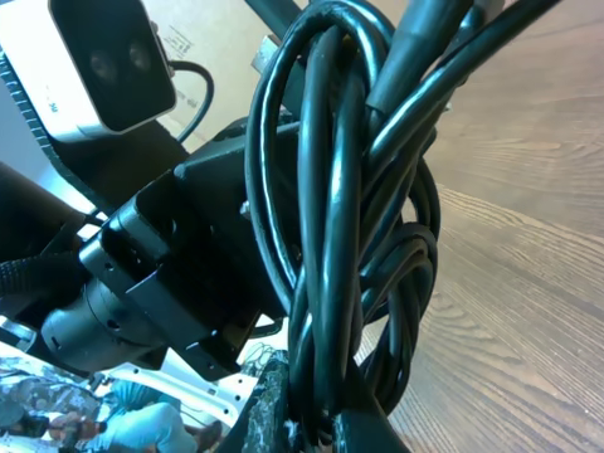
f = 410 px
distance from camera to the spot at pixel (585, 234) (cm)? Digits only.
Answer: 45.3
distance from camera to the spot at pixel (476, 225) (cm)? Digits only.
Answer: 61.7
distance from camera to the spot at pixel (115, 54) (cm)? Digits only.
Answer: 13.3
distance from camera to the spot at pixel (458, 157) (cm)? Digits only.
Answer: 76.9
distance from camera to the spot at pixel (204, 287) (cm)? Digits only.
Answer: 13.4
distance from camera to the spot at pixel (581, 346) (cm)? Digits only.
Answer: 38.7
